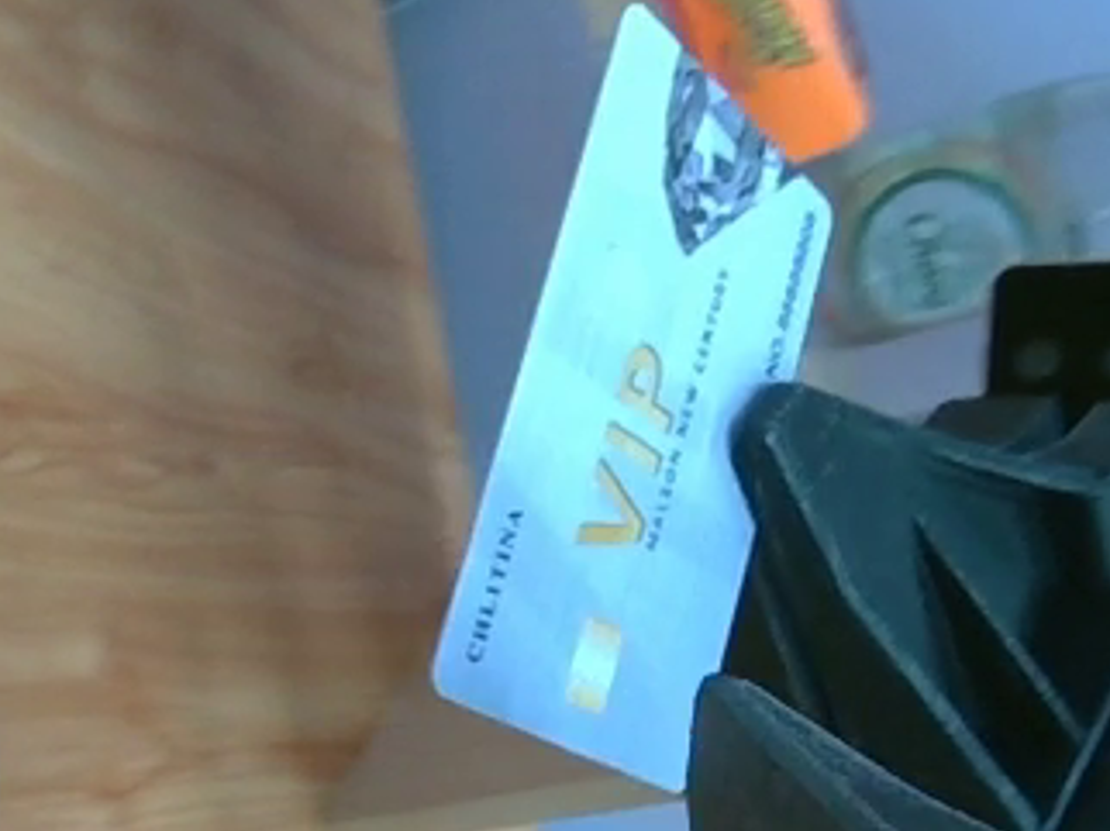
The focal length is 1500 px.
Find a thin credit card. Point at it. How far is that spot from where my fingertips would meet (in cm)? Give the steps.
Where the fingertips would meet: pixel (329, 703), depth ≈ 14.9 cm
Thin credit card: pixel (587, 632), depth ≈ 17.6 cm
Ahead = object depth − fingertip depth = 17.6 − 14.9 = 2.7 cm
Right of the fingertips ≈ 3.0 cm
Down from the fingertips ≈ -0.5 cm
Straight-line distance = √(ahead² + right² + down²) = √(2.7² + 3.0² + (-0.5)²) = 4.1 cm
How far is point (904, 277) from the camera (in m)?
0.477
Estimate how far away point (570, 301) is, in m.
0.169
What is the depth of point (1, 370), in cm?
48.0
